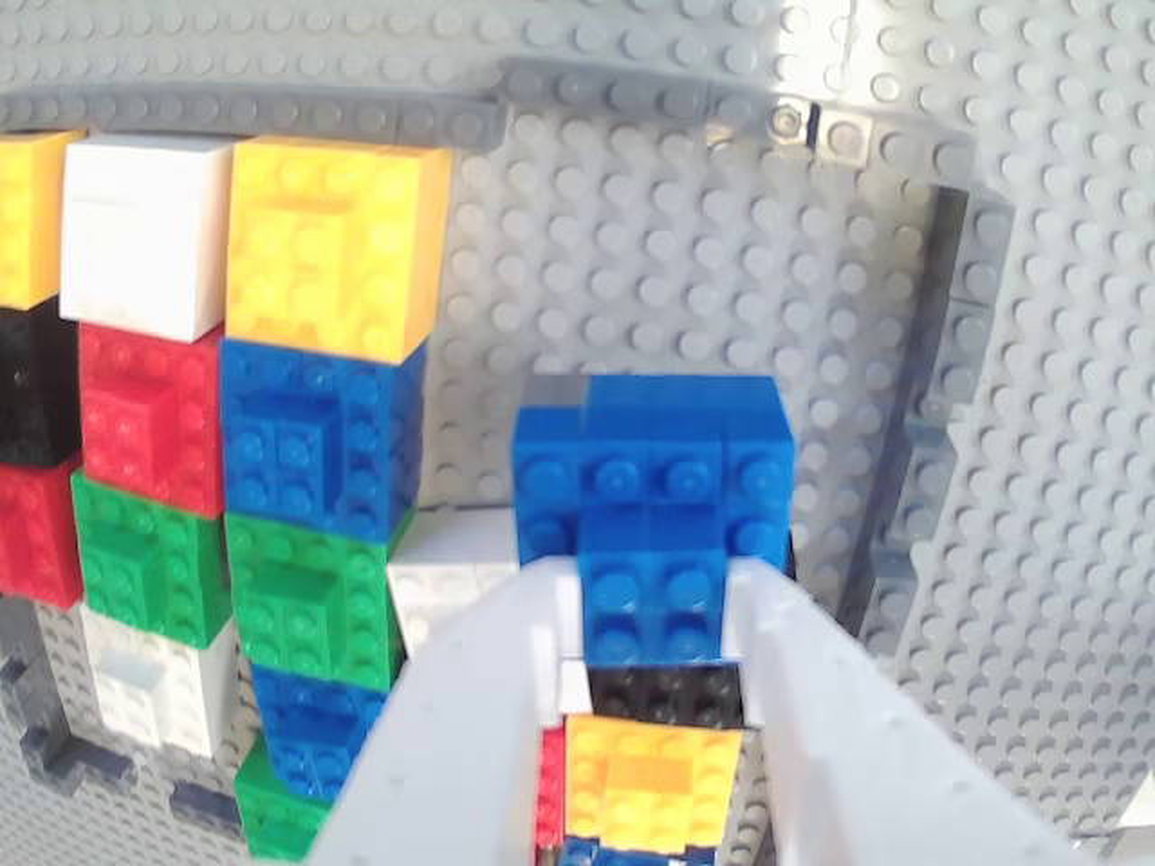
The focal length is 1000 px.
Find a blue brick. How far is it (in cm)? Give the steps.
Position in the image: (650, 460)
Endpoints: (518, 520), (789, 520)
Size in the image = 789 - 518 = 271 px
Physical size ≈ 3.2 cm
Depth = focal length · physical size / size in the image = 1000 · 3.2 / 271 = 11.8 cm
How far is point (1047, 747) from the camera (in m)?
0.191
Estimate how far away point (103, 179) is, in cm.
14.3
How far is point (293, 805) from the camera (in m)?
0.187
